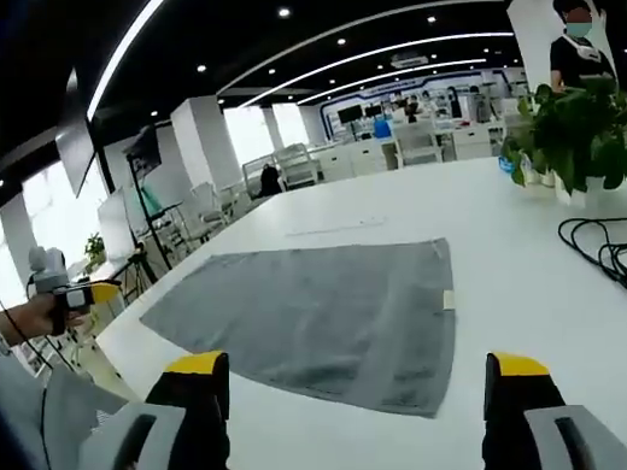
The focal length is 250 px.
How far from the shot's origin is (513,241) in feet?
1.138

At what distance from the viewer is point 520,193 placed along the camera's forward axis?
0.497m

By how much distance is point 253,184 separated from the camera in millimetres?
3273

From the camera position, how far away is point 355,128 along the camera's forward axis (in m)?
5.738

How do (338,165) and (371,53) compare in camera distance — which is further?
(371,53)

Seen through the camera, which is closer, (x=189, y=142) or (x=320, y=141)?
(x=189, y=142)

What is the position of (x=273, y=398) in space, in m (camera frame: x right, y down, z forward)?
(-0.054, 0.189, 0.253)

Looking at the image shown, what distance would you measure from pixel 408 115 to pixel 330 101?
11.600ft

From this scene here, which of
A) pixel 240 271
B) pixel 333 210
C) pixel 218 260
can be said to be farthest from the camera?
pixel 333 210

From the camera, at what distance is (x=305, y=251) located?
596 millimetres

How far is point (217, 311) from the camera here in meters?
0.473

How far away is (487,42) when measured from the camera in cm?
365.1

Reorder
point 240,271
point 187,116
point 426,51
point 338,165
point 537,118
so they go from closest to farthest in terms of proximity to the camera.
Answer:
point 537,118 → point 240,271 → point 338,165 → point 187,116 → point 426,51

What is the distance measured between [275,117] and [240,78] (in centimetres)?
178.1

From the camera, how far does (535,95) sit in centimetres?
33.4

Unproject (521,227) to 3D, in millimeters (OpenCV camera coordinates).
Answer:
(396, -19, 372)

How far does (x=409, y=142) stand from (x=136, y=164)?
107.26 inches

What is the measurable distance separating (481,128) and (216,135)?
14.509 ft

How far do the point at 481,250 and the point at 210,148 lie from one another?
4.847m

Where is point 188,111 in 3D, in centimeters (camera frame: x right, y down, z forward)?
(-240.0, -227.3, 395.7)

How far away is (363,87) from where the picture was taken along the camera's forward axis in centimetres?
564.0

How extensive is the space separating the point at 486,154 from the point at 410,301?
263.3cm

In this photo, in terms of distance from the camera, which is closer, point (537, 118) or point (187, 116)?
point (537, 118)
